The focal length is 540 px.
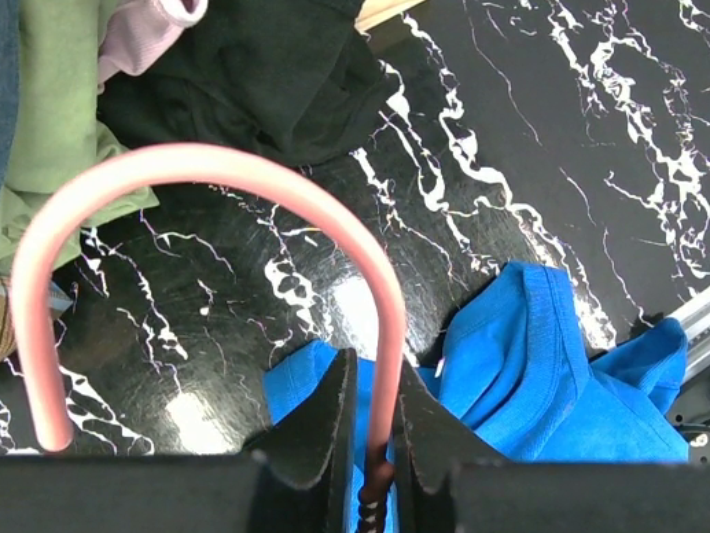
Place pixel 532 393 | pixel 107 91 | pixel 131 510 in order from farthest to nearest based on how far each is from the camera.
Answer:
1. pixel 532 393
2. pixel 107 91
3. pixel 131 510

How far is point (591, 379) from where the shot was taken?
36.2cm

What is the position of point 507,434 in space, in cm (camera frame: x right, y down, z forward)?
(10.1, 11.1, 34.3)

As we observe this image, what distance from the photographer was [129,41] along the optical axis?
25.5 cm

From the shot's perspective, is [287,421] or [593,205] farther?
[593,205]

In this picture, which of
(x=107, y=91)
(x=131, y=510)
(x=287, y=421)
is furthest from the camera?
(x=107, y=91)

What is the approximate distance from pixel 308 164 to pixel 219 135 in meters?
0.069

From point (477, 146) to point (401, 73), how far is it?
80 millimetres

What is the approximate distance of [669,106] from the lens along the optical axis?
17.02 inches

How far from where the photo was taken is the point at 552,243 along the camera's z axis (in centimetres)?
41.4

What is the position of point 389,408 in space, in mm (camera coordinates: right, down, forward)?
(7, 30, 111)

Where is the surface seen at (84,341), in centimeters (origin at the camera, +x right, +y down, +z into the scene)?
(-18.9, 5.3, 38.2)

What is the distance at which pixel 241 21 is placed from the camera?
0.752 ft

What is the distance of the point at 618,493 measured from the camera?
3.1 cm

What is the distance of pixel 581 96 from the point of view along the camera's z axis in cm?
42.6

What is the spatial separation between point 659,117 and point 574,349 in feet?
0.714

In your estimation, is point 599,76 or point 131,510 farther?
point 599,76

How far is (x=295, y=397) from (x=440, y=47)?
11.25 inches

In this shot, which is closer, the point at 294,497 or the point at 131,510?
the point at 131,510

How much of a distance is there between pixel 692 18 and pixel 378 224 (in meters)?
0.322

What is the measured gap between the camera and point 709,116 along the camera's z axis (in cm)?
43.5

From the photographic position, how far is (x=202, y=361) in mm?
386

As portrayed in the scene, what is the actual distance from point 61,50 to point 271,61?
0.086m
